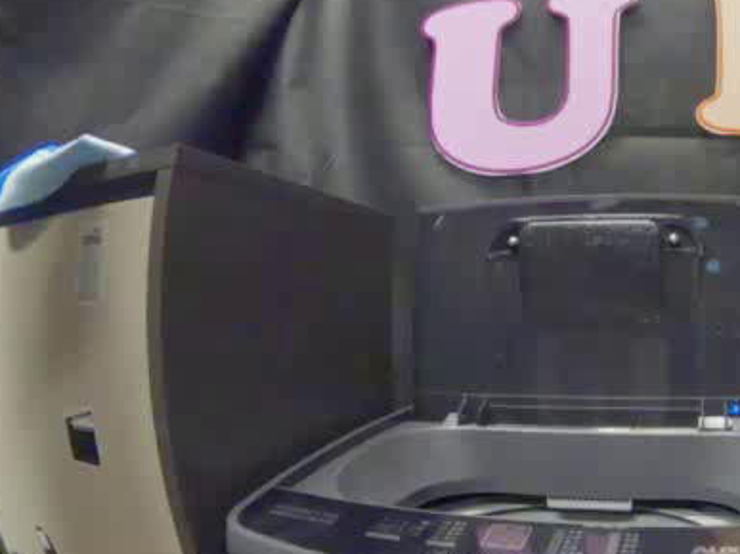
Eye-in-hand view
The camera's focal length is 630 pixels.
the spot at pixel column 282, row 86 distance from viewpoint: 95.5 centimetres
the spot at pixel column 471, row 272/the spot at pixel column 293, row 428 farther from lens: the spot at pixel column 471, row 272
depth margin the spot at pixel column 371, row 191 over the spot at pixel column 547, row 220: 36.0 centimetres
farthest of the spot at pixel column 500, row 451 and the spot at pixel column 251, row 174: the spot at pixel column 500, row 451
